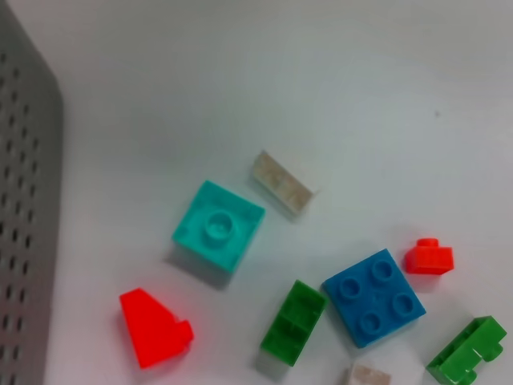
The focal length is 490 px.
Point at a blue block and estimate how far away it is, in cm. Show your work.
Position in the image: (371, 294)
Edge pixels: (355, 265), (392, 331)
Size in the image = √((392 − 355)² + (331 − 265)²) = 76 px
Actual size ≈ 3.0 cm
Depth = focal length × actual size / size in the image = 490 × 3.0 / 76 = 19.3 cm
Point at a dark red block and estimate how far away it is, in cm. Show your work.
Position in the image: (159, 337)
Edge pixels: (147, 293), (169, 356)
Size in the image = √((169 − 147)² + (356 − 293)²) = 67 px
Actual size ≈ 2.7 cm
Depth = focal length × actual size / size in the image = 490 × 2.7 / 67 = 19.7 cm
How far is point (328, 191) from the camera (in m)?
0.231
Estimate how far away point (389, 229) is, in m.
0.225
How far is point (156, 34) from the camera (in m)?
0.257
